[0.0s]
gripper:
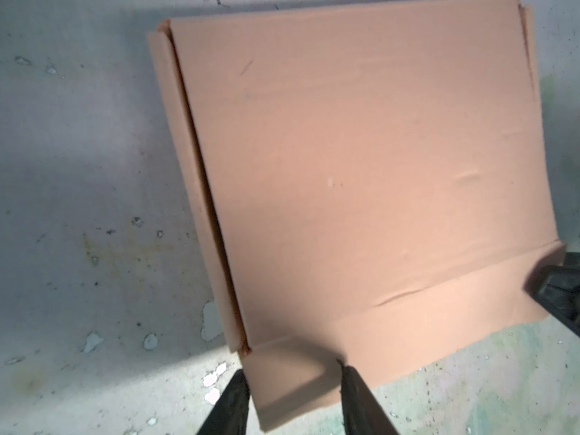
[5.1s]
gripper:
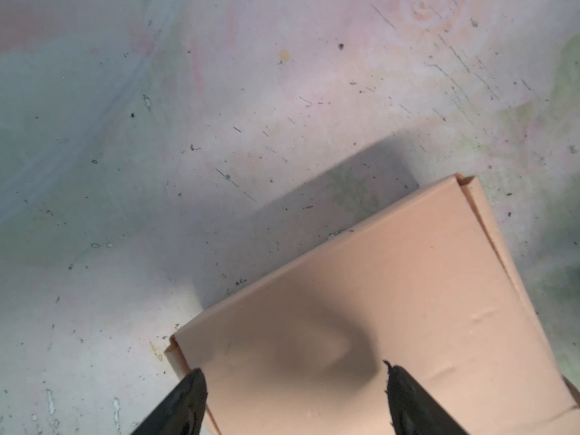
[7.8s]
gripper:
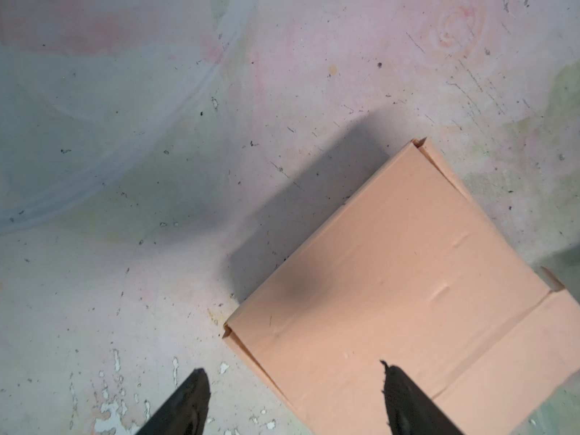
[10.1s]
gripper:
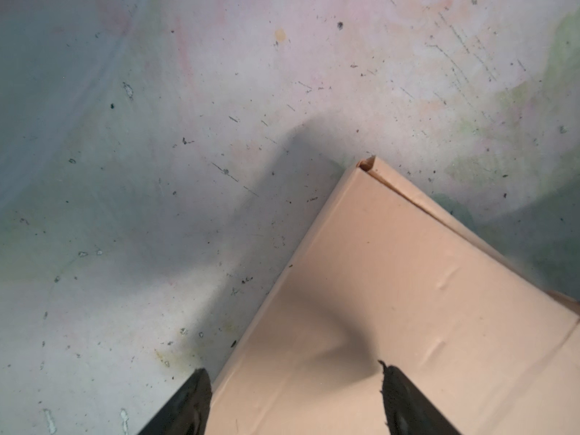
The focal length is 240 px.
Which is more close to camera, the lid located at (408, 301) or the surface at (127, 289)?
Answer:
the lid located at (408, 301)
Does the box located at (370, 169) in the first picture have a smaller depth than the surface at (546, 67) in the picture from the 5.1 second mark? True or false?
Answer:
true
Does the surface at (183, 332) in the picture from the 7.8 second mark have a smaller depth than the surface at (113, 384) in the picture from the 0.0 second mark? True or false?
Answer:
false
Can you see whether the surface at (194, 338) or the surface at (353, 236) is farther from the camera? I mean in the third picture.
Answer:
the surface at (194, 338)
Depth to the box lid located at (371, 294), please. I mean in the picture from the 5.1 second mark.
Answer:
about 9.7 centimeters
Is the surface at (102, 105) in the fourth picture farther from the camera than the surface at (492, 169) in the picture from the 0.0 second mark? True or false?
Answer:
true
